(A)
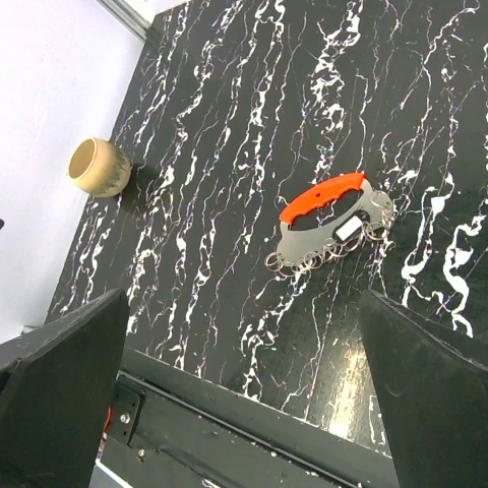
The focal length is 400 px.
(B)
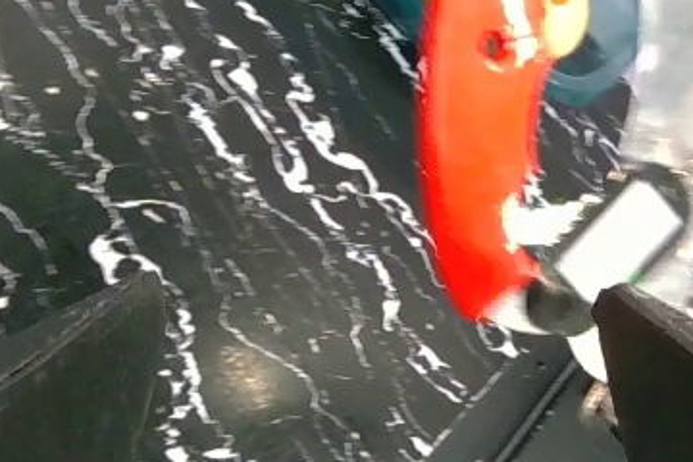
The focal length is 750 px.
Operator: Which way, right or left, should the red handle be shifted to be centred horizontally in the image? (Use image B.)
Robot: left
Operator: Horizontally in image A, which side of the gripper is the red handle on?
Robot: right
